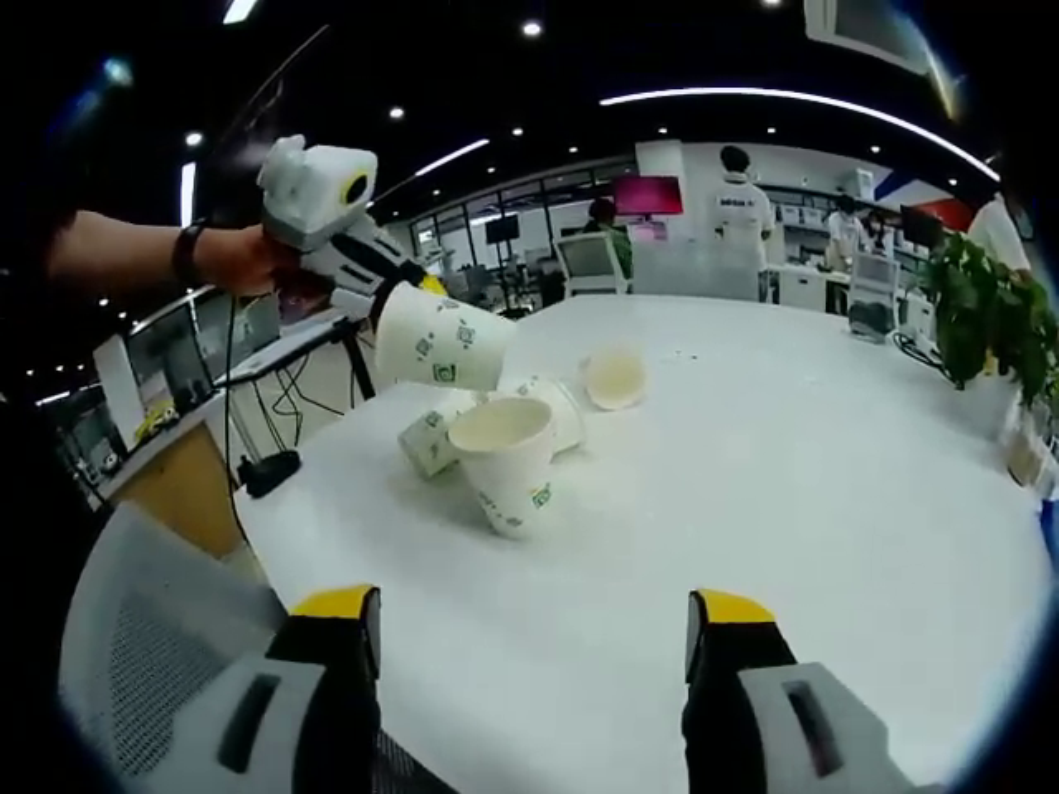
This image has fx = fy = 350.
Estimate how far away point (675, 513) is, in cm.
25.7
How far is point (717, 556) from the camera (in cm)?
21.0
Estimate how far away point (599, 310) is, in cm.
94.5
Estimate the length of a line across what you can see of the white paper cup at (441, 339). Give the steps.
Physical size ≈ 6.0 cm
Edges: (428, 385), (454, 299)
Apparent size = sqrt((454 - 428)^2 + (385 - 299)^2) = 90 px
